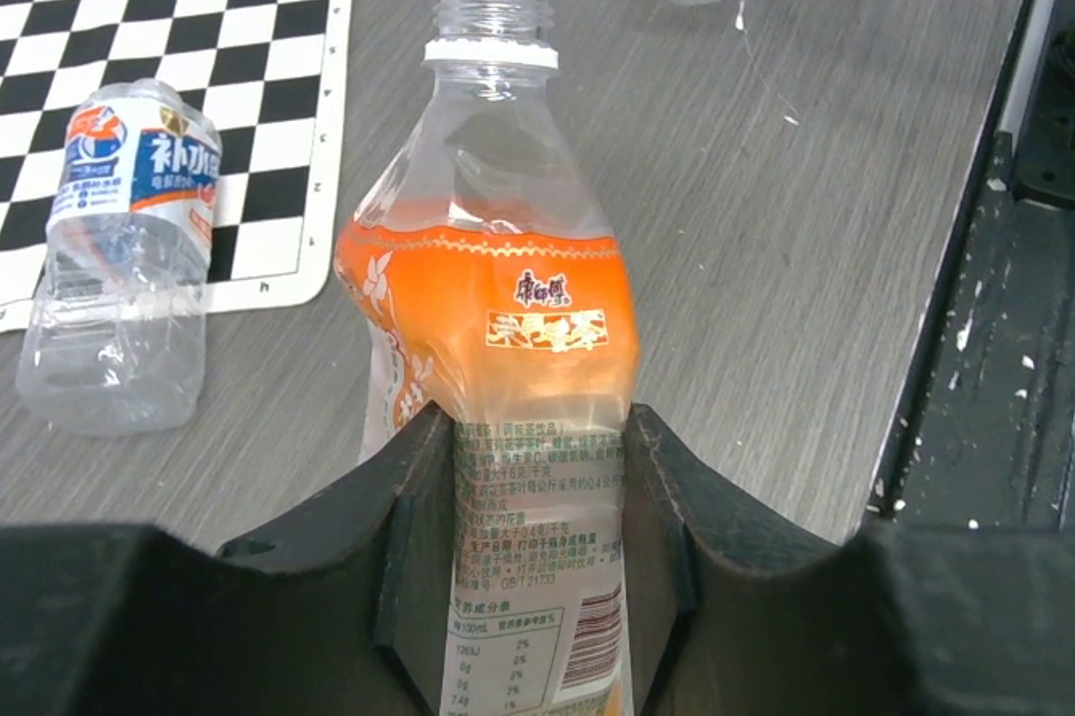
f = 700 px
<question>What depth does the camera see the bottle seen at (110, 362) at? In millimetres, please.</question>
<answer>294 millimetres</answer>
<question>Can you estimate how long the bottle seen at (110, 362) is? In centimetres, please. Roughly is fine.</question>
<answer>18 centimetres</answer>
